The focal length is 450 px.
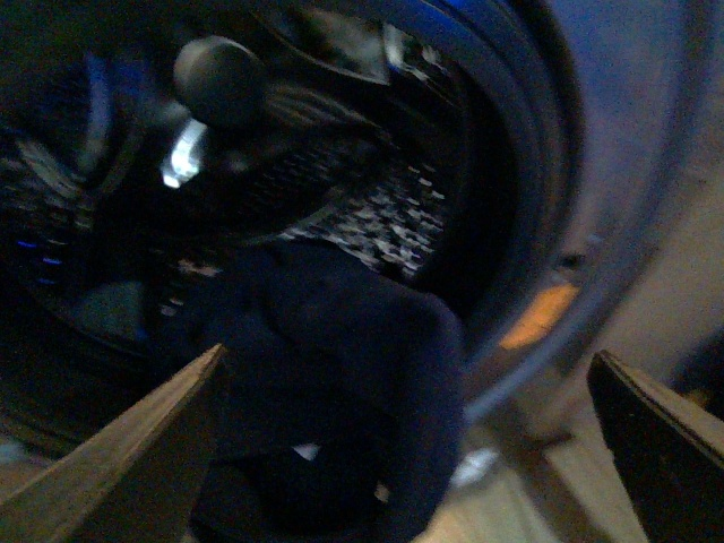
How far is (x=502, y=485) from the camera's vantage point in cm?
64.3

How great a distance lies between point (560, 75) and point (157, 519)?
23.8 centimetres

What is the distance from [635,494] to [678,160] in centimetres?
26.0

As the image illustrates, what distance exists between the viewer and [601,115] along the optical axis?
240 mm

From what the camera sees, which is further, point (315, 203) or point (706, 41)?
point (315, 203)

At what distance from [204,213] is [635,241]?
1.859 feet

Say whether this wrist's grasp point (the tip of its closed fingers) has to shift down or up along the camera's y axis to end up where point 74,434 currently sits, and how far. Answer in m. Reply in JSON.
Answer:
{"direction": "down", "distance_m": 0.076}

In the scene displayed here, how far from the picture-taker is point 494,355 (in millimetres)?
378

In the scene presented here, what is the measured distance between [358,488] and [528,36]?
31.0cm

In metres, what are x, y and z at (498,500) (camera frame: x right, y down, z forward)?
(0.192, 0.313, 0.630)

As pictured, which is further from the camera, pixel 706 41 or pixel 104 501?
pixel 706 41

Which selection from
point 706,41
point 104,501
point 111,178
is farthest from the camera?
point 111,178

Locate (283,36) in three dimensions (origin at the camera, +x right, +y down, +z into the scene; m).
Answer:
(-0.099, -0.306, 0.568)

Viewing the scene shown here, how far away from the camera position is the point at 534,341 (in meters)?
0.38

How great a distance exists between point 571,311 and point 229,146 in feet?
1.63

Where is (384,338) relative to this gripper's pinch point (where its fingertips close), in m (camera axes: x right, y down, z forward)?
(0.003, 0.018, 0.173)

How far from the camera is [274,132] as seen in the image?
0.64 meters

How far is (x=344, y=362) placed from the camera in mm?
299

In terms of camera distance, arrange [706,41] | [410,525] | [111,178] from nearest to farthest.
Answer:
[706,41] < [410,525] < [111,178]

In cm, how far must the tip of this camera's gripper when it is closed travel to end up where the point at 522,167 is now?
19.5

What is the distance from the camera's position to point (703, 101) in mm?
246

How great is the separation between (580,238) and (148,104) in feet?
1.73

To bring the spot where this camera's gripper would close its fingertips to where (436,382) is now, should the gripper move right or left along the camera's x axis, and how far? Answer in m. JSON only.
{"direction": "right", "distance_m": 0.034}

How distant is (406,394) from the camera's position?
10.86 inches

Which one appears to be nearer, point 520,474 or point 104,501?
point 104,501

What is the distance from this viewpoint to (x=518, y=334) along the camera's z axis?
0.37 metres

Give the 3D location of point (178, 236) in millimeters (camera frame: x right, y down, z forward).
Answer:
(-276, -62, 677)
